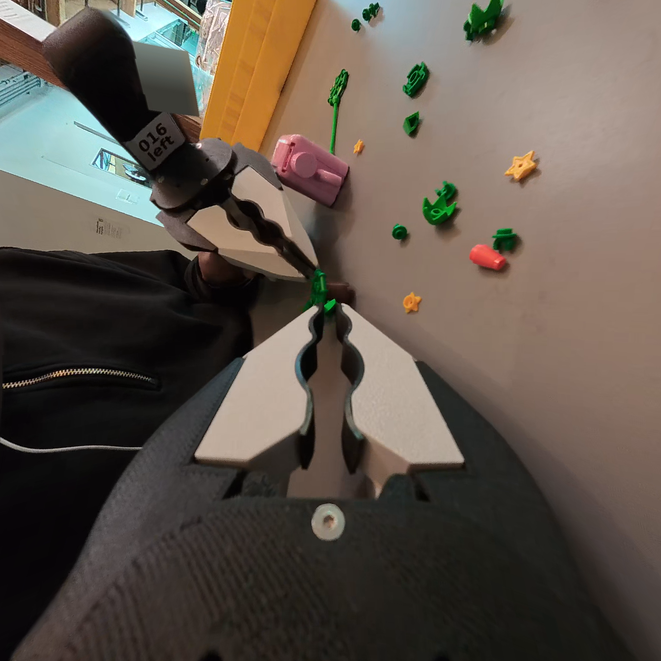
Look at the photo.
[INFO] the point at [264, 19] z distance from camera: 16 in
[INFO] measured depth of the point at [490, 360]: 4 in
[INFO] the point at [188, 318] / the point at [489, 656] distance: 15 in
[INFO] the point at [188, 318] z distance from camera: 14 in
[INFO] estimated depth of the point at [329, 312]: 6 in
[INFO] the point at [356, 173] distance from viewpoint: 8 in
